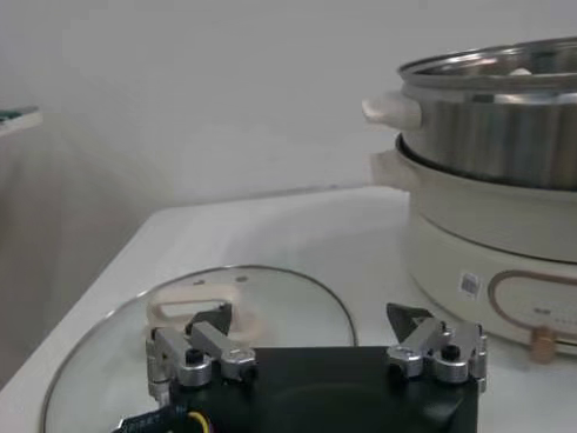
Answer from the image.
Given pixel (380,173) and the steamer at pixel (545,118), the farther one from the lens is pixel (380,173).
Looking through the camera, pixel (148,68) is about 25.4 in away.
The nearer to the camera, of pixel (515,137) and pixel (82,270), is pixel (515,137).
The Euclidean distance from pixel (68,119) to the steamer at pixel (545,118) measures 28.3 in.
